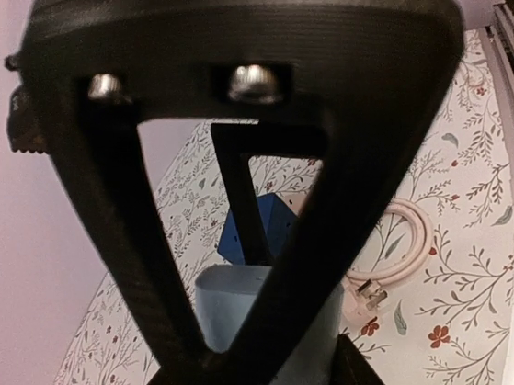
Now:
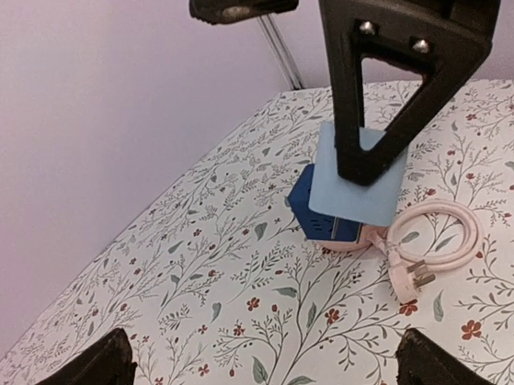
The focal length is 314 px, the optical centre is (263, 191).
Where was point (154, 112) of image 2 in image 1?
hidden
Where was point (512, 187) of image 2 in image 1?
[454, 163]
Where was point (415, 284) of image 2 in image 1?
[368, 305]
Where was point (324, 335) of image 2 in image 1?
hidden
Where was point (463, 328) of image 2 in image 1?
[430, 336]
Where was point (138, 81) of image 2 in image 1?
hidden
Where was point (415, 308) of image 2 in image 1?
[376, 326]
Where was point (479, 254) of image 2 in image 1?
[432, 251]
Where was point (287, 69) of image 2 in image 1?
hidden
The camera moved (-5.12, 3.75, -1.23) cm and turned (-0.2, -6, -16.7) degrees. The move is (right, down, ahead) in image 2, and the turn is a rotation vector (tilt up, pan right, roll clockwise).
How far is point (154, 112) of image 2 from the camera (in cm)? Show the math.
Same point in image 1: hidden, so can't triangulate
Depth by eye ≈ 65.7 cm
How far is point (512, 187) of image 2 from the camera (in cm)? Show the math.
Same point in image 1: (454, 163)
Lens distortion: too large to triangulate
Depth by eye ≈ 28.0 cm
